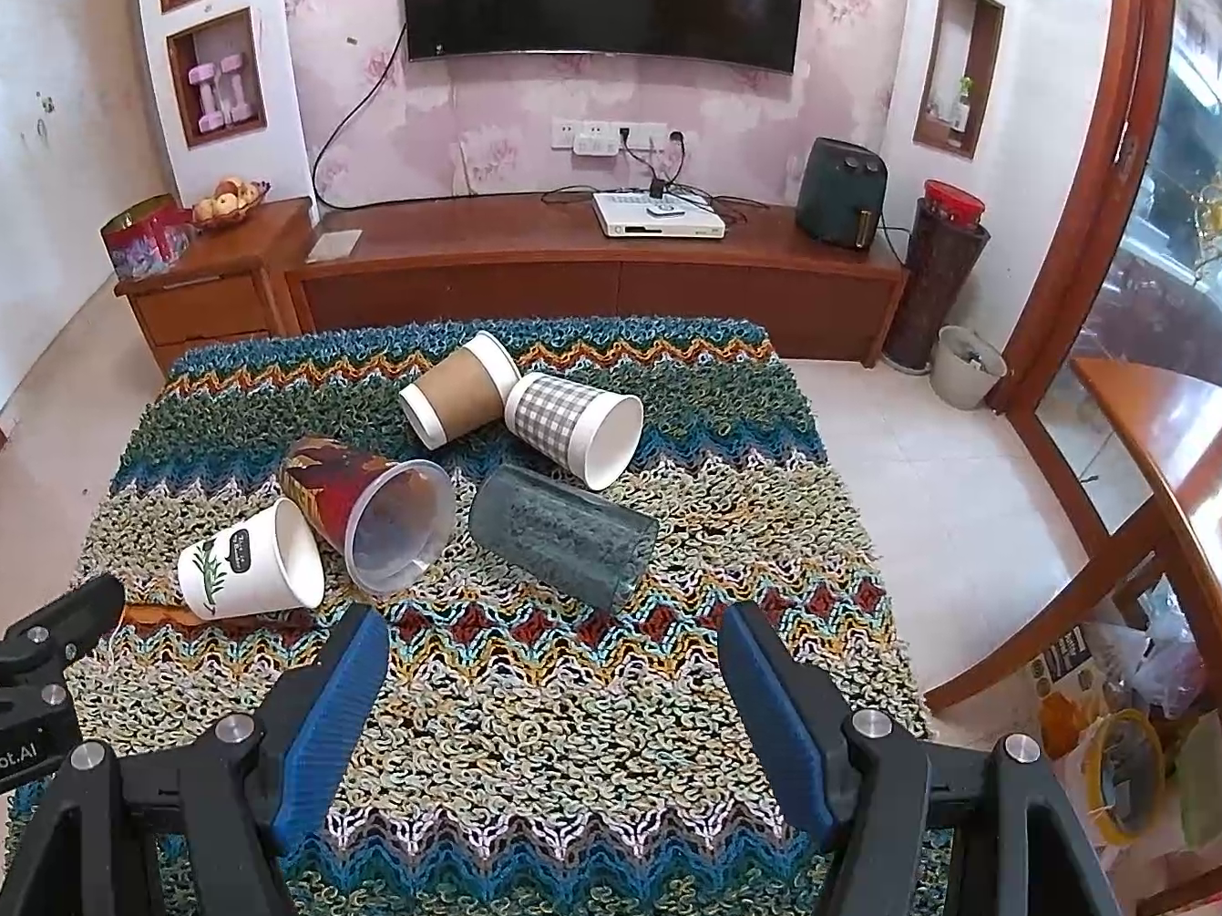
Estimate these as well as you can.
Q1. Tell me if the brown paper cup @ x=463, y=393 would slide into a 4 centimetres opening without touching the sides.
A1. no

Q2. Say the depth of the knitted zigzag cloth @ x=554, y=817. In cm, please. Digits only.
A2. 26.1

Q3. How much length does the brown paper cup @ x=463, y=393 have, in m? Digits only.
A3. 0.091

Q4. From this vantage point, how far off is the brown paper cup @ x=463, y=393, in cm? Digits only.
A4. 41.5

